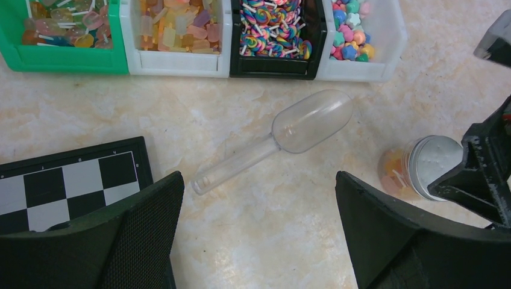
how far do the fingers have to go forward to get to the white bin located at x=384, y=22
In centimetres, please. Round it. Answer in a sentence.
The forward offset of the white bin located at x=384, y=22 from the gripper's fingertips along the approach axis is 31 centimetres.
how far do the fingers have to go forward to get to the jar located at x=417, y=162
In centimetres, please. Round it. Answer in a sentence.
The forward offset of the jar located at x=417, y=162 from the gripper's fingertips along the approach axis is 11 centimetres.
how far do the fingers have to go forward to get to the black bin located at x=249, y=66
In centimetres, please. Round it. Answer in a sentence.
The forward offset of the black bin located at x=249, y=66 from the gripper's fingertips along the approach axis is 21 centimetres.
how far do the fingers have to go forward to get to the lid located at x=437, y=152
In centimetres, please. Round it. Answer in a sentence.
The forward offset of the lid located at x=437, y=152 from the gripper's fingertips along the approach axis is 12 centimetres.
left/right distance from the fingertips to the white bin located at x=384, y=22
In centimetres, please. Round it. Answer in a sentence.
The lateral shift required before the jaws line up with the white bin located at x=384, y=22 is 19 centimetres right.
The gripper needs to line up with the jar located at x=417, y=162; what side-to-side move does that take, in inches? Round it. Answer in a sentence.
I need to move sideways to line up with the jar located at x=417, y=162, and the move is 8 inches right.
